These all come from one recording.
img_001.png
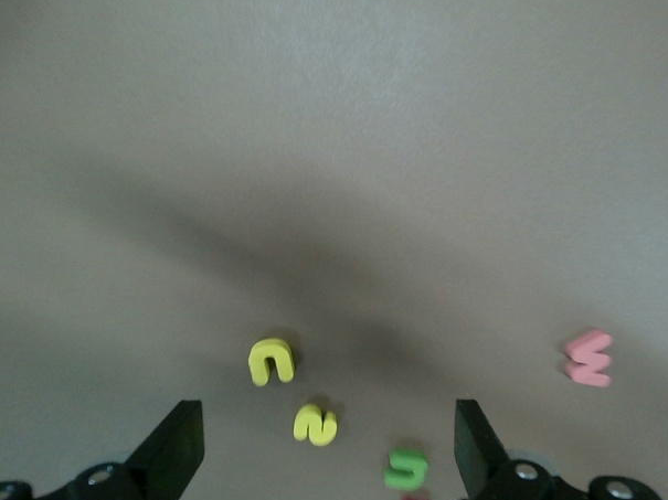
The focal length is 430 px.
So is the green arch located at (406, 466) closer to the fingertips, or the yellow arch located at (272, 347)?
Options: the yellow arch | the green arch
the yellow arch

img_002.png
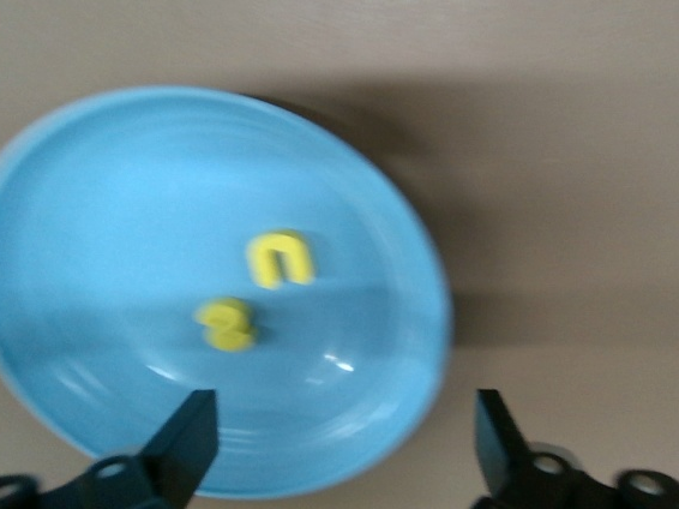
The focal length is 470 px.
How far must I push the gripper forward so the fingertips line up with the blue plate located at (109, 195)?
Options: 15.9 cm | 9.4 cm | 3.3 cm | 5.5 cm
3.3 cm

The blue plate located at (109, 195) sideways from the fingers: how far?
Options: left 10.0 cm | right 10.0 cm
left 10.0 cm

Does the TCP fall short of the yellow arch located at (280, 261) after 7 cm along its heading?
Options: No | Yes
No

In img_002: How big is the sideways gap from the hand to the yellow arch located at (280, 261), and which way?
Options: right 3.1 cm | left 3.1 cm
left 3.1 cm

